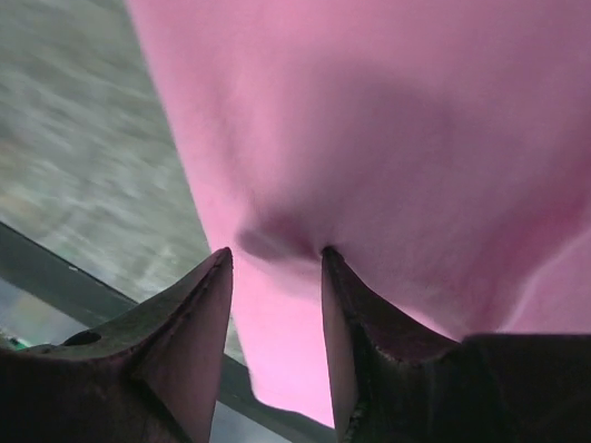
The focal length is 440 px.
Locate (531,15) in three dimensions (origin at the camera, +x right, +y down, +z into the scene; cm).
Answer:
(4.0, -3.5, 7.3)

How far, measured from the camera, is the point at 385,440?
0.062 meters

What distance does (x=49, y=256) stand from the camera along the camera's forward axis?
11.26 inches

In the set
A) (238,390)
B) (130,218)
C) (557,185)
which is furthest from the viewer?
(238,390)

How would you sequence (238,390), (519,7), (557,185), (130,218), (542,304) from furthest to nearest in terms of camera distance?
(238,390) → (130,218) → (542,304) → (557,185) → (519,7)

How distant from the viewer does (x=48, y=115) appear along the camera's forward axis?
0.510 ft

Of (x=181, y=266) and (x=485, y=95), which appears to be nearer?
(x=485, y=95)

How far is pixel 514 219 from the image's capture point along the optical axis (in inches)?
4.22

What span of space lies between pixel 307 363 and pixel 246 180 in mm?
126

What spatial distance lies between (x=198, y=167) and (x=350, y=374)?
88 mm

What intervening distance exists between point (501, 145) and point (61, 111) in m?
0.140

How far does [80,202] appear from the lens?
20.2cm

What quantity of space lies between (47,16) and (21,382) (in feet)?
0.368

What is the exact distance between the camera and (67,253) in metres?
0.271

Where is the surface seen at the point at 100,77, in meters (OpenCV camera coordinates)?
(-0.058, -0.043, 0.127)

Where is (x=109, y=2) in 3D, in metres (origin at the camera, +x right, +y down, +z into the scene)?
(-0.046, -0.054, 0.104)

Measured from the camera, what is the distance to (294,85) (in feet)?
0.336

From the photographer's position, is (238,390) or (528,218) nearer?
(528,218)

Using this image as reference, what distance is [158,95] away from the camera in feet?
0.403

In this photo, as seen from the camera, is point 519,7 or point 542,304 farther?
point 542,304

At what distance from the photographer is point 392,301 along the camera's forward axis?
0.496ft

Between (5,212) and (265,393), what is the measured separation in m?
0.197

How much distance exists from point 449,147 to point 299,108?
36mm
